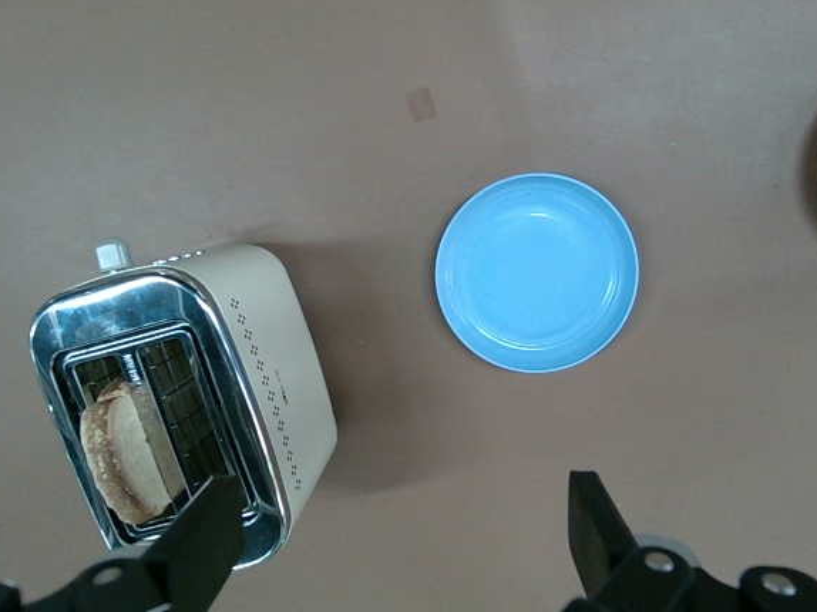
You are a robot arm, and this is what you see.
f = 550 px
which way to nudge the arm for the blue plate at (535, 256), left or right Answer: That's right.
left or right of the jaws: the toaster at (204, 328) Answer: Looks like left.
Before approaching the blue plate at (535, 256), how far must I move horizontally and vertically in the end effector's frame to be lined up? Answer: It's 10.2 centimetres right and 4.7 centimetres up.
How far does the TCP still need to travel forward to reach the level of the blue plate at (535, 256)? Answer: That'd be 39.8 centimetres.
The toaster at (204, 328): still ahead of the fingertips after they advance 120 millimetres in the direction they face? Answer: Yes.
